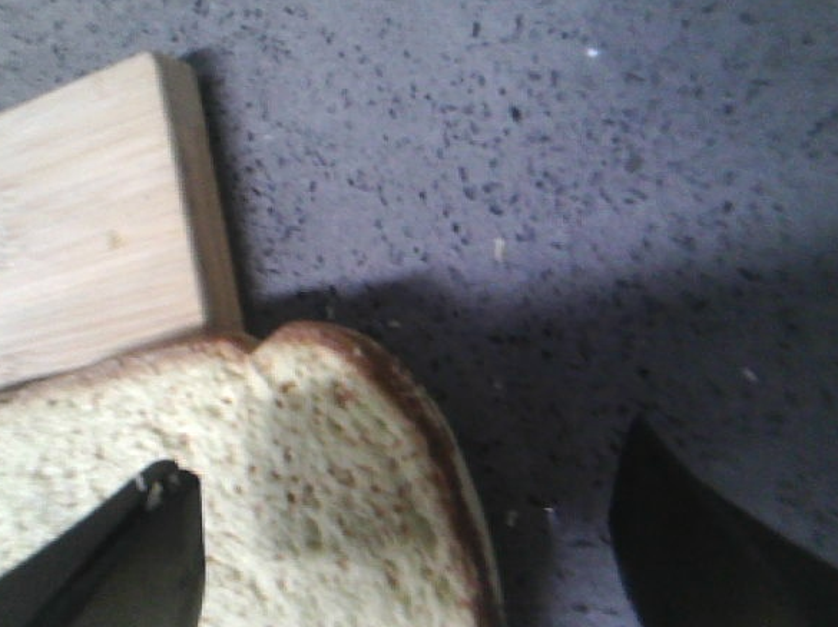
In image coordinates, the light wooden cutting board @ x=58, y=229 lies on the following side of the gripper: left.
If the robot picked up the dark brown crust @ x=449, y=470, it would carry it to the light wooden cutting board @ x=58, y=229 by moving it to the left in the frame.
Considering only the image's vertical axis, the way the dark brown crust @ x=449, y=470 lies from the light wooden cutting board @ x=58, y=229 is down.
